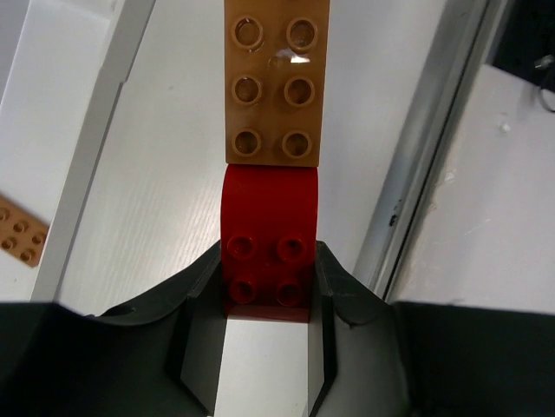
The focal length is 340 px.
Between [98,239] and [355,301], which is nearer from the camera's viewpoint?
[355,301]

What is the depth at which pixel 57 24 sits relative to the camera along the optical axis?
0.259 metres

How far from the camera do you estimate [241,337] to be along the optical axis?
0.989 ft

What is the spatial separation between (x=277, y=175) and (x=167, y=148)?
191 millimetres

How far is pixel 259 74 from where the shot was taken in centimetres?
10.6

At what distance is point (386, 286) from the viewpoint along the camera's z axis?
319 mm

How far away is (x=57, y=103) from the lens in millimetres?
264

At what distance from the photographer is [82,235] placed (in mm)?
279

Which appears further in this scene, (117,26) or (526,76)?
(526,76)

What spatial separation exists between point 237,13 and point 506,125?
0.289 meters

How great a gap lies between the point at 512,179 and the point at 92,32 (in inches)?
14.73

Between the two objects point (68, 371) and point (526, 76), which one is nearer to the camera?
point (68, 371)

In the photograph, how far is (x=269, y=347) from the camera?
30.5cm

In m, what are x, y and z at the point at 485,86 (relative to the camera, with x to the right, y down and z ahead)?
(0.179, -0.108, 0.290)

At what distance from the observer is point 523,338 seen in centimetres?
3.3

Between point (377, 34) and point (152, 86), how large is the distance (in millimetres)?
192

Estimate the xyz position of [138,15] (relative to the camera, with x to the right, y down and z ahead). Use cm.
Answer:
(-10.3, -14.5, 25.0)

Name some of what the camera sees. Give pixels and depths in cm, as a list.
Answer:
- orange studded plastic brick [275,82]: 10.7 cm
